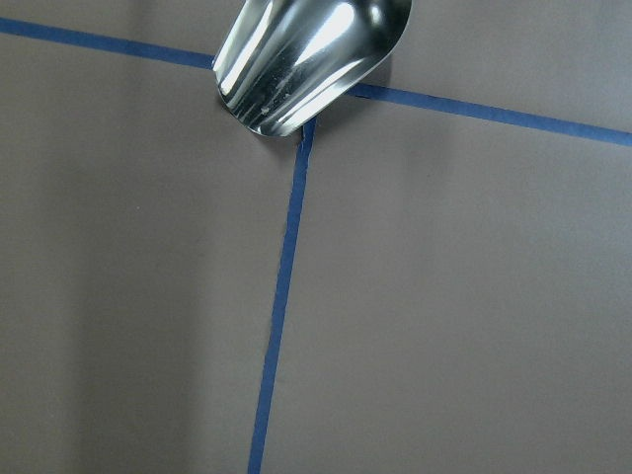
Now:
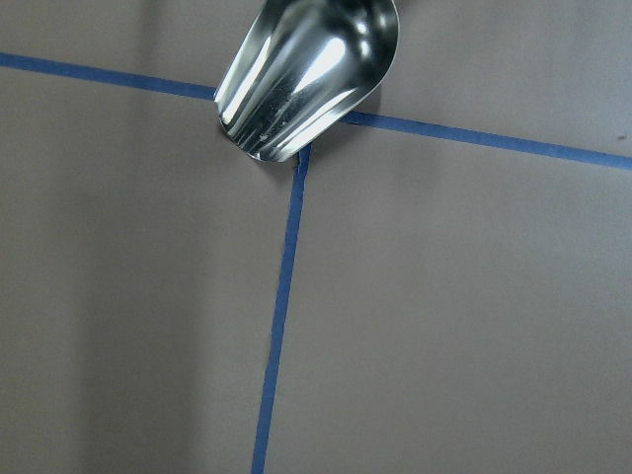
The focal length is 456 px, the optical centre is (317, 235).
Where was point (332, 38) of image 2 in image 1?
[340, 3]
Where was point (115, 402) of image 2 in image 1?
[108, 387]
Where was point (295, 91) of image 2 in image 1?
[299, 60]
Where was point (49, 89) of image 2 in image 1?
[36, 55]
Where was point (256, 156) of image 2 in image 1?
[256, 130]
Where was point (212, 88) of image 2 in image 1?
[211, 56]
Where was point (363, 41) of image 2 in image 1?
[374, 7]
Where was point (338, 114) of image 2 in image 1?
[344, 86]
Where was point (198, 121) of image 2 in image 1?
[196, 93]
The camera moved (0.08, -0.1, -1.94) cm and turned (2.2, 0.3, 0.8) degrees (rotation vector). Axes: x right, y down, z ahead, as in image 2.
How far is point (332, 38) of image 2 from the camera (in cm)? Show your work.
Same point in image 1: (340, 3)
Lens distortion: small
Without the rotation = (340, 3) rotated by (-2.2, -0.3, -0.8) degrees = (334, 24)
Shift in y = 24 - 38 = -14 px
Pixels from centre = 24 - 235 = -211 px
Depth = (focal length * move down - pixels from centre * move ahead) / shift = (456 * (-0.1) - (-211) * (-1.94)) / (-14) = (-45.6 - 409.34) / (-14) = -454.94 / (-14) = 32.5 cm
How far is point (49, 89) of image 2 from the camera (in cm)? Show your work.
Same point in image 1: (36, 55)
Lens distortion: small
Without the rotation = (36, 55) rotated by (-2.2, -0.3, -0.8) degrees = (34, 78)
Shift in x = 34 - 49 = -15 px
Pixels from centre = 34 - 317 = -283 px
Depth = (focal length * move right - pixels from centre * move ahead) / shift = (456 * 0.08 - (-283) * (-1.94)) / (-15) = (36.48 - 549.02) / (-15) = -512.54 / (-15) = 34.2 cm
